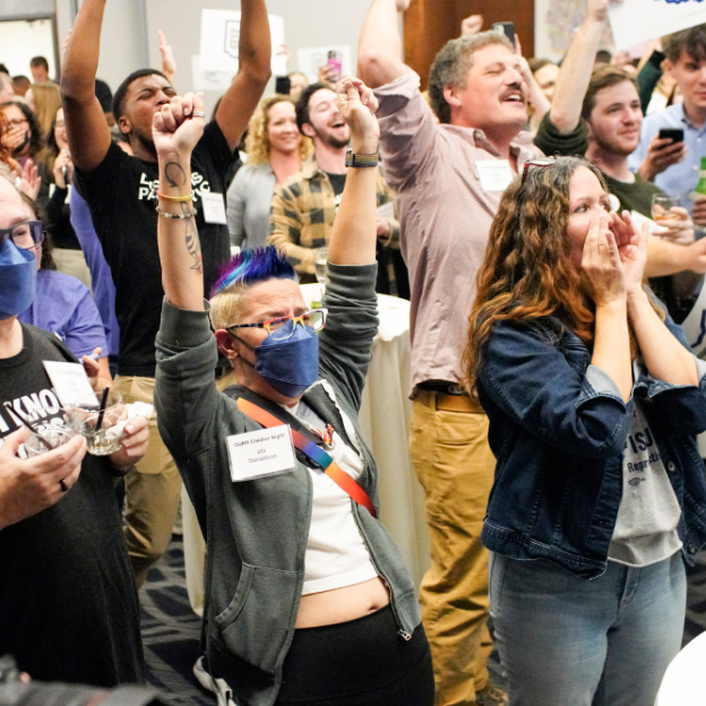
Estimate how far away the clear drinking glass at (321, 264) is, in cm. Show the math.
Opposite edges: (321, 248), (321, 283)
True span: about 13.6 cm
Apparent span = 283 - 248 = 35 px
Focal length: about 970 px
Depth = focal length * true span / apparent span = 970 * 13.6 / 35 = 376.9 cm
